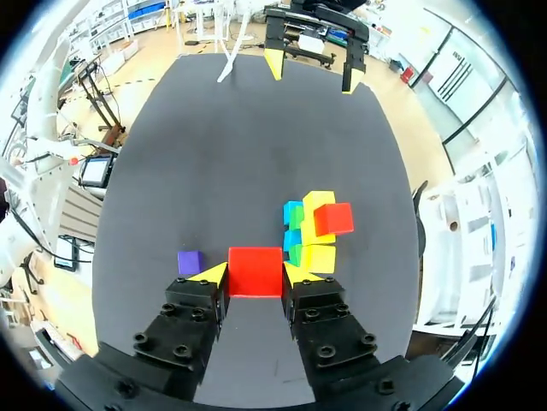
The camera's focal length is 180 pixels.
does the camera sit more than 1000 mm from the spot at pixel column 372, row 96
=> No.
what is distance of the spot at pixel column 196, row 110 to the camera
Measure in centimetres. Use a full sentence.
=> Relative to the camera, the spot at pixel column 196, row 110 sits at a depth of 33.1 cm.
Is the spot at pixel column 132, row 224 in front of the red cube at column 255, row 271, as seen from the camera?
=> No.
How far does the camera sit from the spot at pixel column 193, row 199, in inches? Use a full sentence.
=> Looking through the camera, the spot at pixel column 193, row 199 is about 10.6 in away.
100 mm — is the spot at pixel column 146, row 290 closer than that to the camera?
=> No.
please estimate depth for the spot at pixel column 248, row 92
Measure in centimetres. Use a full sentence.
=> The z-distance from the camera to the spot at pixel column 248, row 92 is 36.8 cm.
